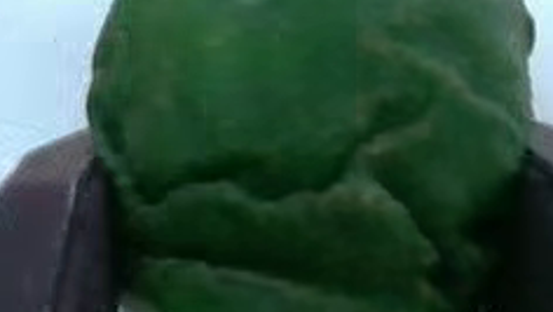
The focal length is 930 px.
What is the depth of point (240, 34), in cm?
7.7
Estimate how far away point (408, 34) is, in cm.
7.7
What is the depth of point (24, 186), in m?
0.08
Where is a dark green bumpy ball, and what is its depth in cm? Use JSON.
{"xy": [310, 139], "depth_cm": 7.4}
